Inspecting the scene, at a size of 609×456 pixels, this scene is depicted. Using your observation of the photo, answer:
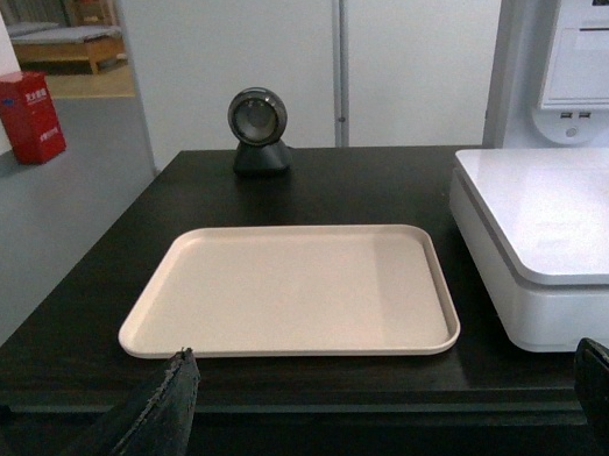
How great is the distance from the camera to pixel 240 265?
53.2 centimetres

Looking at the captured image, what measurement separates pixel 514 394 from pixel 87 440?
0.353 metres

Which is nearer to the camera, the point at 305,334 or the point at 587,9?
the point at 305,334

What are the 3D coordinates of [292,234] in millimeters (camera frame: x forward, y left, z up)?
(582, 14, -8)

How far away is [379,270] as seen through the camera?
50.1cm

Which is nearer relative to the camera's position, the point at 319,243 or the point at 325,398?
the point at 325,398

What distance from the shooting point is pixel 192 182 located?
0.760 meters

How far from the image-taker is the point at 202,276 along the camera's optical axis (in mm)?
517

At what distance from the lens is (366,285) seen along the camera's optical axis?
479 millimetres

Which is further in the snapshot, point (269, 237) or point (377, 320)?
point (269, 237)

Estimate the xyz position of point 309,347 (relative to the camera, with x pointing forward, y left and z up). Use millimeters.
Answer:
(395, -4, -102)

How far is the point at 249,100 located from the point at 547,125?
43.0cm

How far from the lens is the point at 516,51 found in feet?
1.938

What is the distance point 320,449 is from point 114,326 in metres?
0.226

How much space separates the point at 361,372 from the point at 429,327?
0.080 meters

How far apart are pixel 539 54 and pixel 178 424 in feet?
2.036

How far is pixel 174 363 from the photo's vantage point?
0.093 meters

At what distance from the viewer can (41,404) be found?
39.3 centimetres

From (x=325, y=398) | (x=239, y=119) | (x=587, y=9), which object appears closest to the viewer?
(x=325, y=398)

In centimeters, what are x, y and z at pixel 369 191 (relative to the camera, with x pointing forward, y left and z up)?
(68.9, -9.6, 5.4)

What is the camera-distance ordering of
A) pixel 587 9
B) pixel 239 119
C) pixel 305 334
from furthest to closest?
pixel 239 119
pixel 587 9
pixel 305 334

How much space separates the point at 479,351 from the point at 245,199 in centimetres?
41.5

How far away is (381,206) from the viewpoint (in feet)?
2.104
